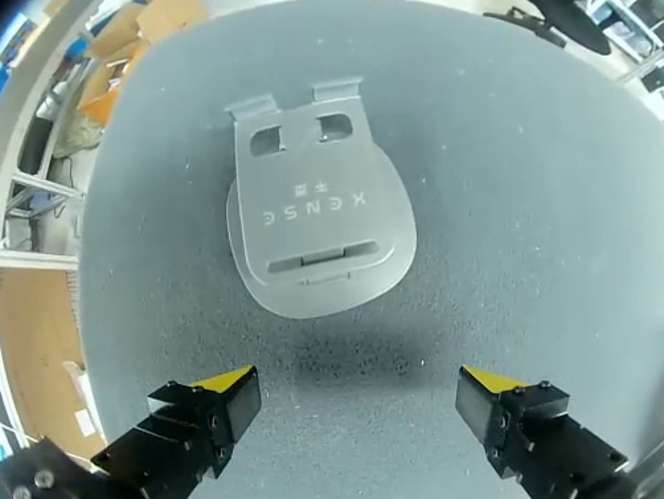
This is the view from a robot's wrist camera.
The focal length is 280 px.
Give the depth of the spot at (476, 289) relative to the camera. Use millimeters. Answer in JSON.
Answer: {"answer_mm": 122}
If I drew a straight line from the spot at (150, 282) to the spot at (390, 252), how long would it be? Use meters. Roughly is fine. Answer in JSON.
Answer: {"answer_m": 0.13}
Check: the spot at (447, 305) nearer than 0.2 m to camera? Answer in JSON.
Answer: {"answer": true}
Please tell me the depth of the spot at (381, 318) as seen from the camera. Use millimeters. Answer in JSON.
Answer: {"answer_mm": 122}
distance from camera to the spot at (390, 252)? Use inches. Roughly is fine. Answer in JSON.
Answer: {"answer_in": 4}
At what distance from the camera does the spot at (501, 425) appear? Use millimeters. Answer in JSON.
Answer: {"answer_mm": 58}
